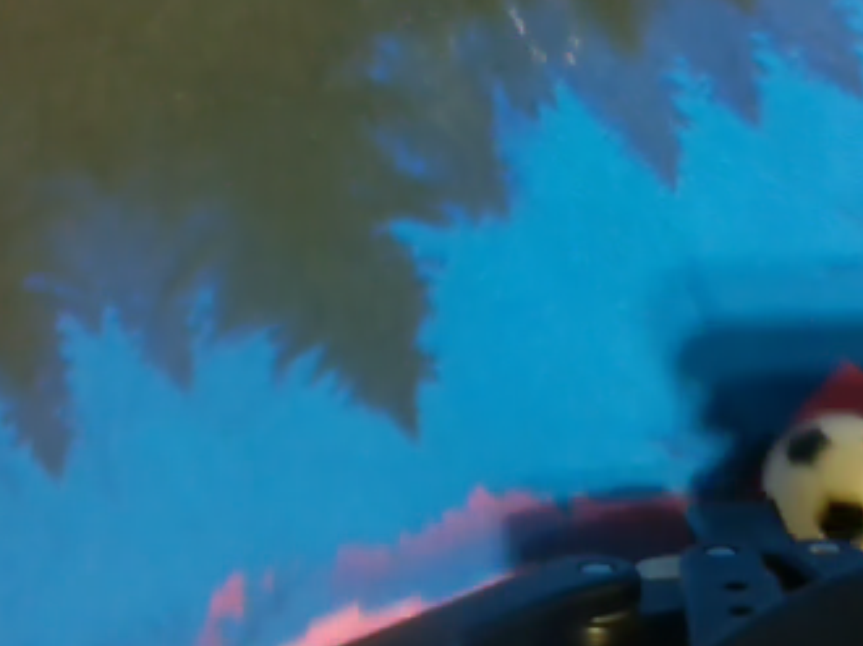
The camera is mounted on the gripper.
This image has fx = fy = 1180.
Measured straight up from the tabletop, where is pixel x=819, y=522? 3.2 cm
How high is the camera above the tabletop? 28.7 cm
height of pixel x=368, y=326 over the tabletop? 0.0 cm
